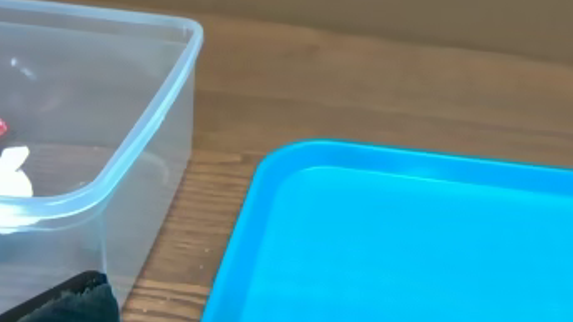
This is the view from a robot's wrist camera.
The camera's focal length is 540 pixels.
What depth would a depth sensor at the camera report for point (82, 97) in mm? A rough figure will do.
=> Approximately 402mm.
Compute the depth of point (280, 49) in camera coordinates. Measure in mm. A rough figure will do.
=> Close to 545mm.
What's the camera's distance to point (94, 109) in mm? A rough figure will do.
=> About 408mm.
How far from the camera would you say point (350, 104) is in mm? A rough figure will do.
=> 465mm from the camera.
